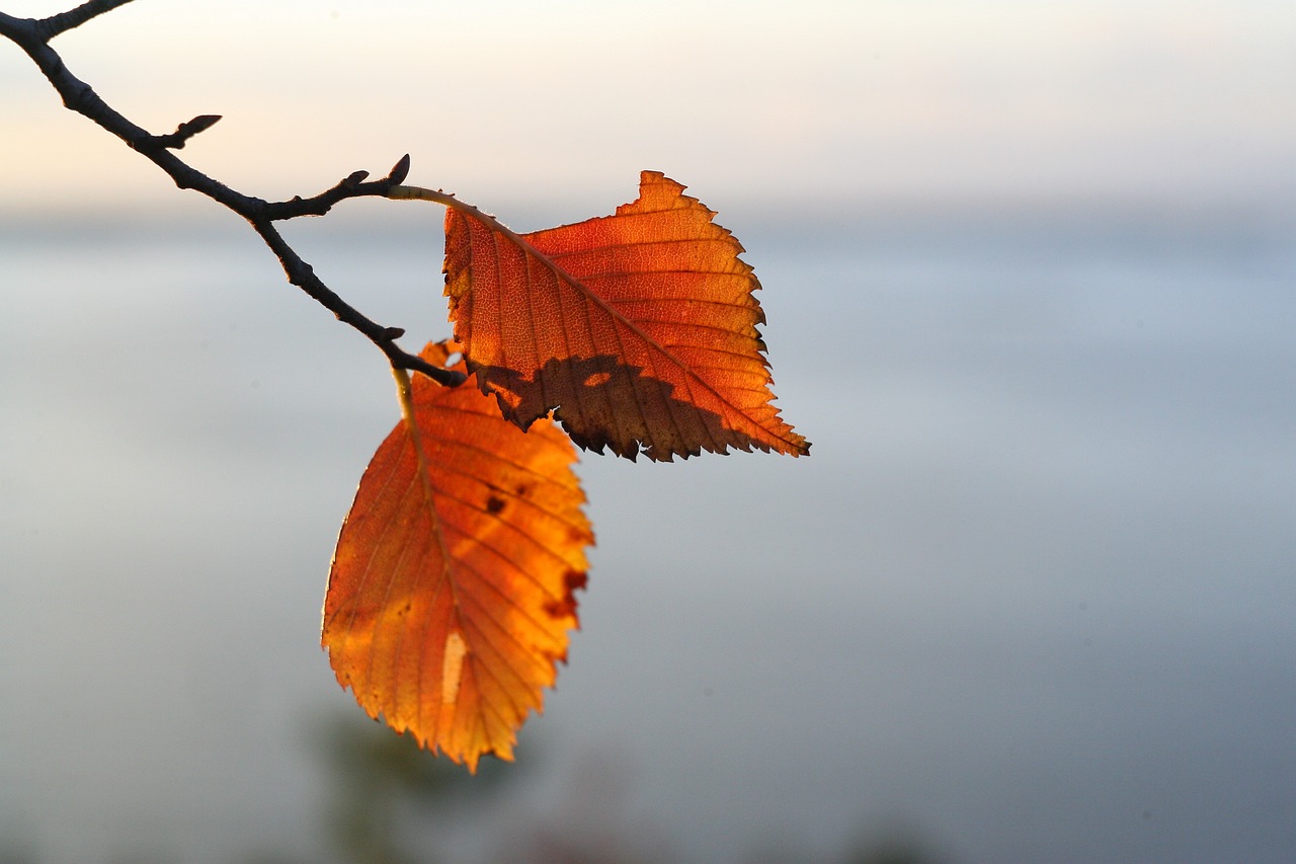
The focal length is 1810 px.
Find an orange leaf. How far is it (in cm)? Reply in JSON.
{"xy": [459, 573], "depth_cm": 28.3}
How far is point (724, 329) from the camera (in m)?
0.263
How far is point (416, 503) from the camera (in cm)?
28.6
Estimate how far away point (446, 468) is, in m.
0.287
